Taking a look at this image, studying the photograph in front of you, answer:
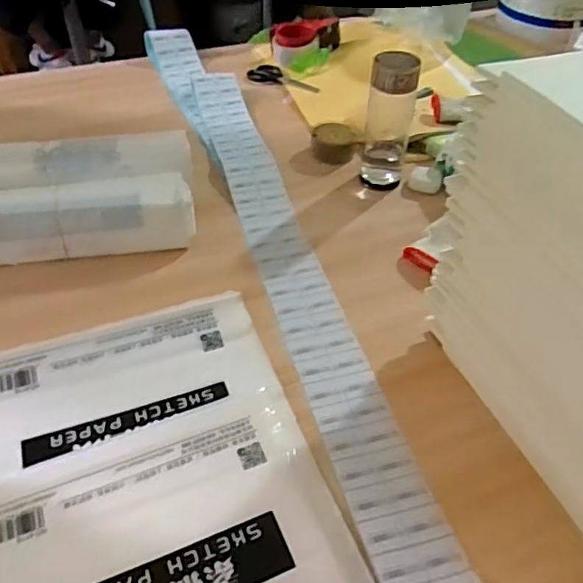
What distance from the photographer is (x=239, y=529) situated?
50.0cm

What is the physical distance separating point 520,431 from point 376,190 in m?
0.444

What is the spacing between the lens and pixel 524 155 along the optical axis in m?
0.477

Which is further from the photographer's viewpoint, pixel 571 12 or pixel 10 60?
pixel 10 60

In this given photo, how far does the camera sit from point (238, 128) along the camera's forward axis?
968 mm

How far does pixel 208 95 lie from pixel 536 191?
704 millimetres

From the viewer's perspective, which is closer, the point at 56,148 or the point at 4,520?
the point at 4,520

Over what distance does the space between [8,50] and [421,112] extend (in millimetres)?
1943

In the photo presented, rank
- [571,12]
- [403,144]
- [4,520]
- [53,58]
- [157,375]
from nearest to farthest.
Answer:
[4,520] < [157,375] < [403,144] < [571,12] < [53,58]

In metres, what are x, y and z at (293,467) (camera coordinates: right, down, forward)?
(0.002, 0.164, 0.545)

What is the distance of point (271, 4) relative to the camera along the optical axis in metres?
2.529

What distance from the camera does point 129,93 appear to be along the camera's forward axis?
3.410 feet

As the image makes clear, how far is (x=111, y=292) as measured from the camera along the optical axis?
0.739 m

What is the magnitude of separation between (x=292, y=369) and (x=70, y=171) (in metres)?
0.416

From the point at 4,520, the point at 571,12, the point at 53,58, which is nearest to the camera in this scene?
the point at 4,520

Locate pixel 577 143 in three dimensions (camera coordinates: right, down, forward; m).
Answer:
(0.209, -0.108, 0.426)

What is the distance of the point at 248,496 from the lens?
1.706 feet

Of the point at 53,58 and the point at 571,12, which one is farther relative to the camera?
the point at 53,58

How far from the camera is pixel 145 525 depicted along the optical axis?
49.8cm

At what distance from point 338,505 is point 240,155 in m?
0.570

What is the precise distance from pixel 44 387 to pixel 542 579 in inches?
20.05

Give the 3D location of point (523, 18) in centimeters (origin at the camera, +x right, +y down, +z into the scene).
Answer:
(51.0, -60.2, 128.3)

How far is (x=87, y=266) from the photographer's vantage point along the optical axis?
76.3 centimetres
